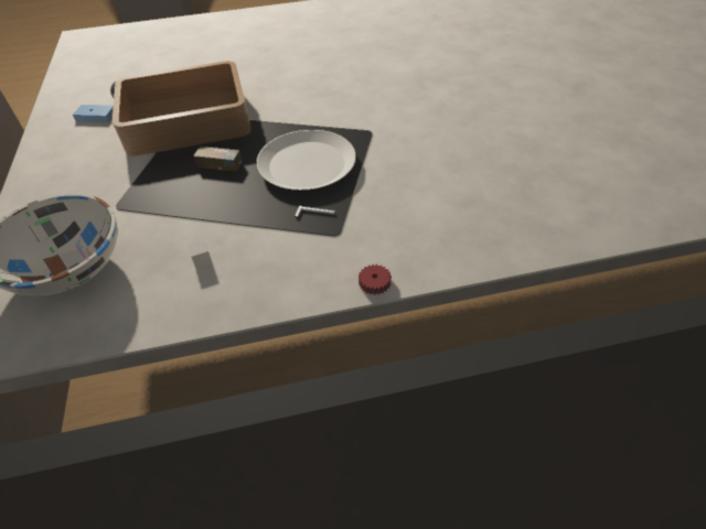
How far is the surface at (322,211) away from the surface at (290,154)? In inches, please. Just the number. 5.6
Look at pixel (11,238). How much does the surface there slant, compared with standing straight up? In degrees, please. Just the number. 27
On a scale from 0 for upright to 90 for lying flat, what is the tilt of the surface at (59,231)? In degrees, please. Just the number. 47
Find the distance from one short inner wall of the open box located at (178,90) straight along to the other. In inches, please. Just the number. 7.1
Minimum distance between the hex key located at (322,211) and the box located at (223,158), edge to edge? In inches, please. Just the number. 5.2
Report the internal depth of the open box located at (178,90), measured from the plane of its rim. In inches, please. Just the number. 1.8
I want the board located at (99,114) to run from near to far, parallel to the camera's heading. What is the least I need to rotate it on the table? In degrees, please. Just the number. 81
